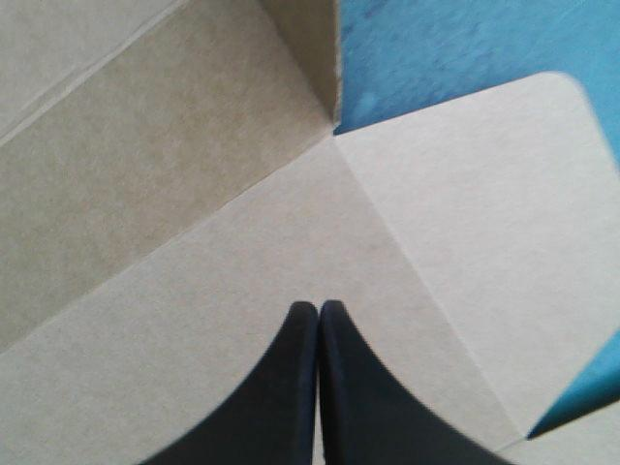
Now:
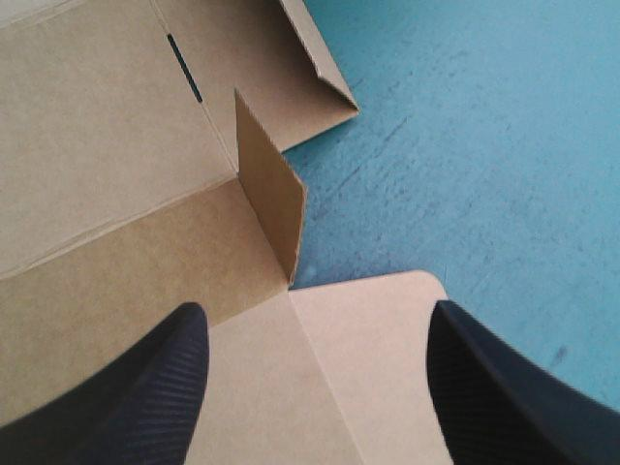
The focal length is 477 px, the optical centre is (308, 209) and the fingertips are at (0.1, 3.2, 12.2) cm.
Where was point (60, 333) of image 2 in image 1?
[46, 229]
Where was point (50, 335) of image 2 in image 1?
[35, 233]
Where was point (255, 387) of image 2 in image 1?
[305, 268]
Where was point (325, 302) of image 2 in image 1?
[393, 144]
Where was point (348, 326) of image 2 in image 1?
[429, 174]
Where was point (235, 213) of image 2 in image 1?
[243, 27]
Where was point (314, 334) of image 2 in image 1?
[379, 192]
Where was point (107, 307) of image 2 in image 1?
[93, 189]
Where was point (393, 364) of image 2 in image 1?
[501, 216]
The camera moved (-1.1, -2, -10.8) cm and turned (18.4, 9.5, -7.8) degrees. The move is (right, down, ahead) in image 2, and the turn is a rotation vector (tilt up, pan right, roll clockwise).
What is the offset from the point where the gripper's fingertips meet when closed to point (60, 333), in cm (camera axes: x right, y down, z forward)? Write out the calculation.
In image 1: (46, 229)
Lens distortion: small
Without the rotation = (46, 229) rotated by (-18.4, -9.5, 7.8) degrees = (-101, 352)
Shift in x = -101 - 60 = -161 px
Pixels from centre = -101 - 308 = -409 px
Depth = (focal length × move right - pixels from centre × move ahead) / shift = (477 × (-1.1) - (-409) × (-10.8)) / (-161) = (-524.7 - 4417.2) / (-161) = -4941.9 / (-161) = 30.7 cm
Right of the camera ≈ -15.8 cm
Down from the camera ≈ 7.9 cm
From the fingertips = (right, down, depth) - fingertips = (-15.8, 7.9, 30.7) - (0.1, 3.2, 12.2) = (-15.9, 4.7, 18.5) cm
Would closing now pinch that exact spot? no
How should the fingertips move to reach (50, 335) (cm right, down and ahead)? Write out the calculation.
In image 1: (35, 233)
Lens distortion: small
Without the rotation = (35, 233) rotated by (-18.4, -9.5, 7.8) degrees = (-117, 356)
Shift in x = -117 - 50 = -167 px
Pixels from centre = -117 - 308 = -425 px
Depth = (focal length × move right - pixels from centre × move ahead) / shift = (477 × (-1.1) - (-425) × (-10.8)) / (-167) = (-524.7 - 4590) / (-167) = -5114.7 / (-167) = 30.6 cm
Right of the camera ≈ -16.3 cm
Down from the camera ≈ 8.0 cm
From the fingertips = (right, down, depth) - fingertips = (-16.3, 8.0, 30.6) - (0.1, 3.2, 12.2) = (-16.4, 4.8, 18.4) cm
Would closing now pinch that exact spot? no
